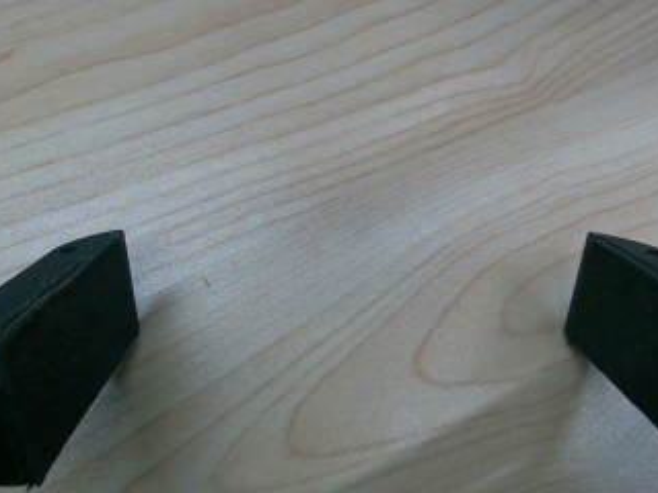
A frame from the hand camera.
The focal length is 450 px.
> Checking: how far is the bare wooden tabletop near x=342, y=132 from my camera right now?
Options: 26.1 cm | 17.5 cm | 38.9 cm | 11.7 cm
11.7 cm
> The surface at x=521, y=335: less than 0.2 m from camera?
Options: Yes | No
Yes
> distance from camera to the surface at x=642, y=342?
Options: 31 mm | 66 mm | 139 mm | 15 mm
66 mm
